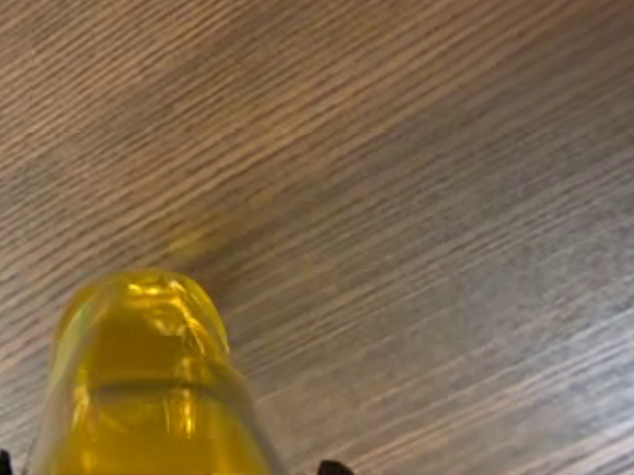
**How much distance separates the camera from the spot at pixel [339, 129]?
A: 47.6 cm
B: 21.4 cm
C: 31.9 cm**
B

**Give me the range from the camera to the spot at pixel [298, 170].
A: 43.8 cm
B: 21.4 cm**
B

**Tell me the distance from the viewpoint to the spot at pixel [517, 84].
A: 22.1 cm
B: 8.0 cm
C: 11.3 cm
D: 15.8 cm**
A

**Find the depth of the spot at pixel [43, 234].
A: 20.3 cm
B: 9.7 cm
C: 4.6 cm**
A

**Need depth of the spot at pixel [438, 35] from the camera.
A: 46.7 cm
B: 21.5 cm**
B

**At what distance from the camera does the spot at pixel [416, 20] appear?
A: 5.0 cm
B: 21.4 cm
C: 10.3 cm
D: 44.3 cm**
B

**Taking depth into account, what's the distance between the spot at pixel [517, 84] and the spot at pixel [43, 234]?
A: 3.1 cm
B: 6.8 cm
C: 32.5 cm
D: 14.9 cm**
D

